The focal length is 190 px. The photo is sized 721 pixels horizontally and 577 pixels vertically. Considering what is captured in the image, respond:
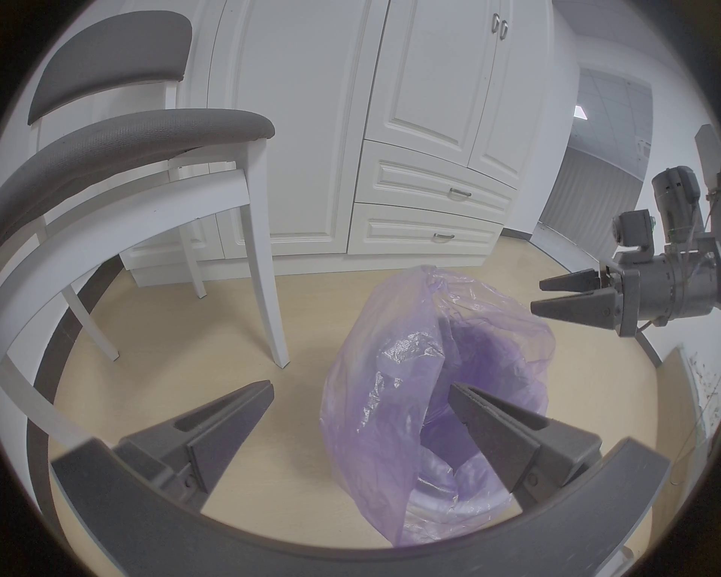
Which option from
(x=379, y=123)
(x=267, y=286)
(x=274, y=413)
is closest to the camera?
(x=267, y=286)

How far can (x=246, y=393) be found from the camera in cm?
7.3

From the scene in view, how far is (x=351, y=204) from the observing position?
1.833 feet

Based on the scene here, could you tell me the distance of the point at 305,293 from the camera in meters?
0.611

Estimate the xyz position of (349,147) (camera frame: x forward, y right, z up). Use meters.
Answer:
(0.448, -0.028, 0.379)

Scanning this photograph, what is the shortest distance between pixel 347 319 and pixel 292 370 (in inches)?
8.30

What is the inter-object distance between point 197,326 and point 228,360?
6.30 inches

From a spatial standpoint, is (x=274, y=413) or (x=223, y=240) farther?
(x=223, y=240)

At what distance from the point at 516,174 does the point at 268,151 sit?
0.971m

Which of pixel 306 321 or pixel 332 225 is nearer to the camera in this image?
pixel 306 321

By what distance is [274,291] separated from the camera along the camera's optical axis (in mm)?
283

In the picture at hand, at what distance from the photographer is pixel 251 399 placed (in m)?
0.072

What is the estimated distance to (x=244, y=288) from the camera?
1.891 feet

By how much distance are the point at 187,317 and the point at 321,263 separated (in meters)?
0.464

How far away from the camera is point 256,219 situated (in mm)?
202

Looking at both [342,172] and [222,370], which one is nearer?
[222,370]

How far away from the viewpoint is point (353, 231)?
621 mm

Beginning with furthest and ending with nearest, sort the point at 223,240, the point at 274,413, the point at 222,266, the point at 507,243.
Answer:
1. the point at 507,243
2. the point at 222,266
3. the point at 223,240
4. the point at 274,413

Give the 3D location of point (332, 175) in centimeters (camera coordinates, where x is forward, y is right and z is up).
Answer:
(48.8, -7.5, 31.3)

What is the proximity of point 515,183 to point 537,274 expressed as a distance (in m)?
0.834

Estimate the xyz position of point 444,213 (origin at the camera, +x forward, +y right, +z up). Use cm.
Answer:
(67.4, 31.9, 28.5)

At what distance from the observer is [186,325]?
16.55 inches

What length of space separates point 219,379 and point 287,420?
178mm
